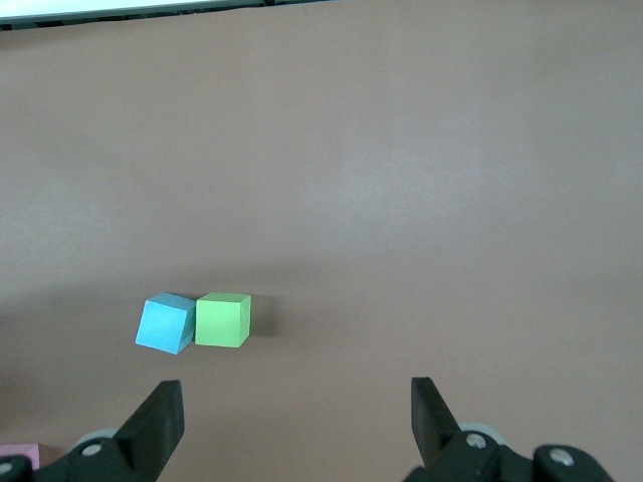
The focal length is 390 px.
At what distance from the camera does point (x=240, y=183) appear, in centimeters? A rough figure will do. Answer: approx. 57 cm
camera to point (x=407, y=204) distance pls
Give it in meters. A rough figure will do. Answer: approx. 0.56 m
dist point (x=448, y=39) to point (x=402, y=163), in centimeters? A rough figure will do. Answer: approx. 19 cm
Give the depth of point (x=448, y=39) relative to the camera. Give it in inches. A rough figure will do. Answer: approx. 22 in
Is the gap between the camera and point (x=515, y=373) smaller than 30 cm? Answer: no
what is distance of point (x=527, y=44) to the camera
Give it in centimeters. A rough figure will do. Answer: approx. 55 cm
